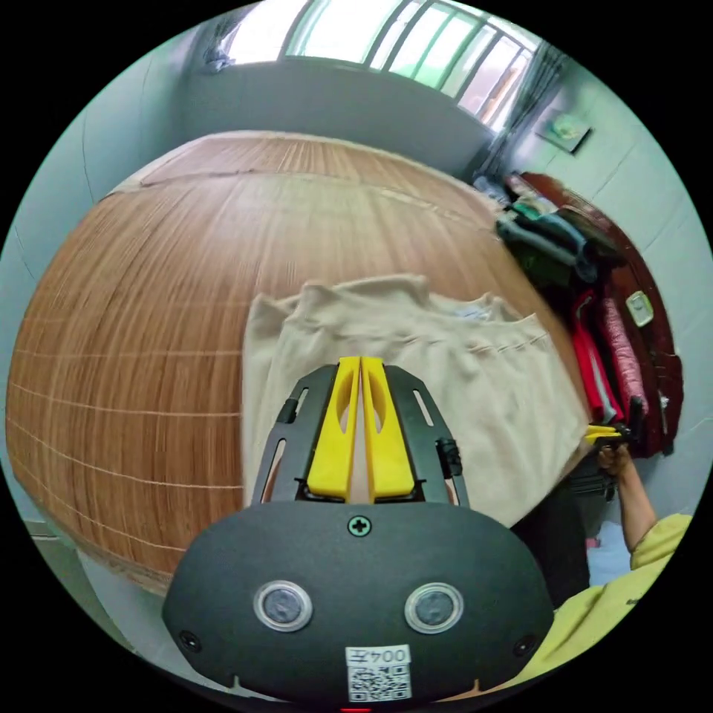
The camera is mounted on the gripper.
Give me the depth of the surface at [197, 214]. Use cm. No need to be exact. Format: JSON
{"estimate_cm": 27}

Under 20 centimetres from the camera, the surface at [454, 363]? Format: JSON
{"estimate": false}

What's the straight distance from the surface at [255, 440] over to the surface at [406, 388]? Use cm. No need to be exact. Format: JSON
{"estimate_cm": 14}

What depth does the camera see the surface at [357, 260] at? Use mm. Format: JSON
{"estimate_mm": 328}

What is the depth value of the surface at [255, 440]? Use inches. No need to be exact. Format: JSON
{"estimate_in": 7}

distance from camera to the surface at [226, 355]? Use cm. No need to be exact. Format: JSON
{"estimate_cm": 21}

